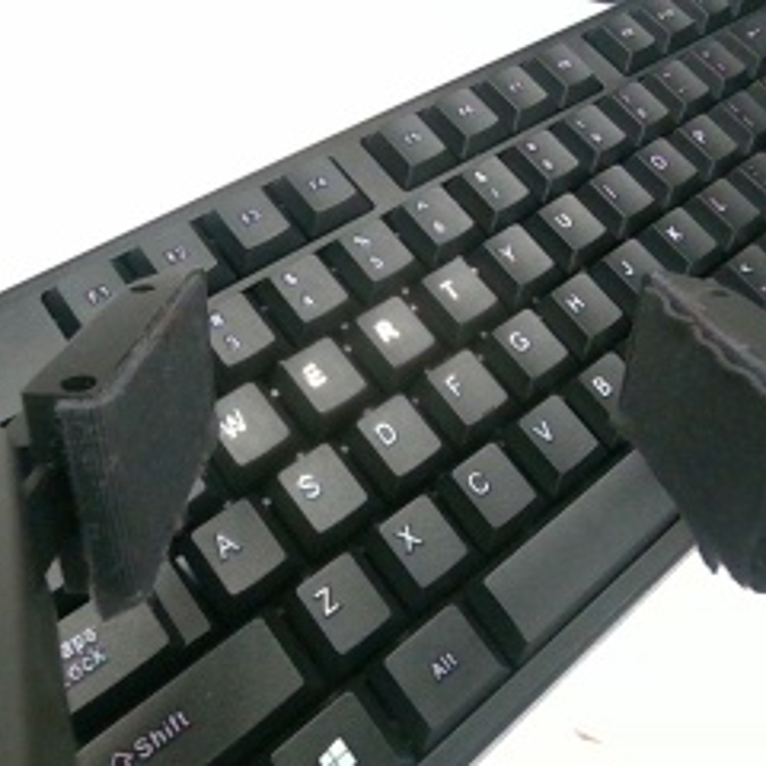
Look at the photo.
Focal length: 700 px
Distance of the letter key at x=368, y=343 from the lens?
It's 14.7 centimeters away.

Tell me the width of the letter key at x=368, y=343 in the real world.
Looks like 1.5 centimeters.

